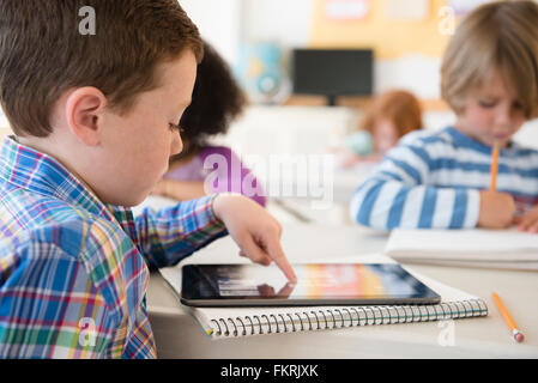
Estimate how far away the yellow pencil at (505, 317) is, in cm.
58.1
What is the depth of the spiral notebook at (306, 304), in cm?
55.5
